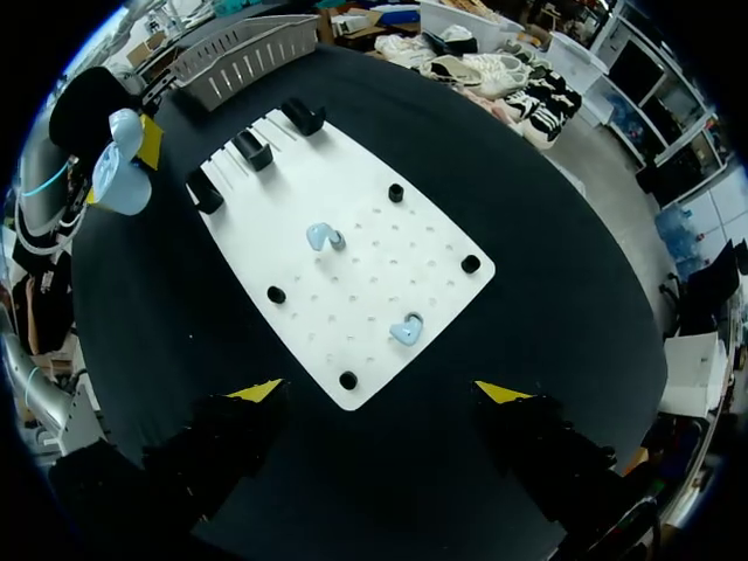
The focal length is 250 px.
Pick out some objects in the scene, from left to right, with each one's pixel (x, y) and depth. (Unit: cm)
1. black plastic holder: [209, 200], 16.9 cm
2. black plastic holder: [260, 156], 16.8 cm
3. black plastic holder: [307, 122], 17.6 cm
4. light blue plastic peg: [317, 235], 14.9 cm
5. white pegboard: [350, 264], 17.9 cm
6. black cylindrical peg: [395, 193], 18.4 cm
7. light blue plastic peg: [408, 332], 13.8 cm
8. black cylindrical peg: [470, 264], 16.9 cm
9. black sneaker: [545, 124], 45.2 cm

